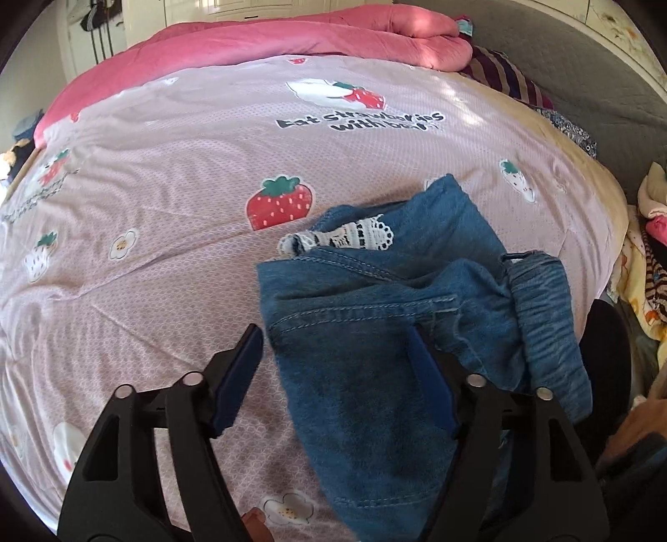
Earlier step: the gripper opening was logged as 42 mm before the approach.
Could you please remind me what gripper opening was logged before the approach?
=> 42 mm
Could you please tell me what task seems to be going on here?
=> A gripper seems to be handling or folding a garment on a bed.
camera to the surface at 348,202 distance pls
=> ~21.4 cm
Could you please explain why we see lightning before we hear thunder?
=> Light travels much faster than sound, so the flash reaches us first.
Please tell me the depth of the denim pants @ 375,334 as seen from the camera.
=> ~11.0 cm
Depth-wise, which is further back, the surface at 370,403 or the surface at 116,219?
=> the surface at 116,219
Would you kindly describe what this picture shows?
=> A black two-jawed gripper is positioned over a blue garment lying on a bed with a pale pink patterned sheet, with a brighter pink blanket and a grey headboard behind it.
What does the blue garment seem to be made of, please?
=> Denim fabric
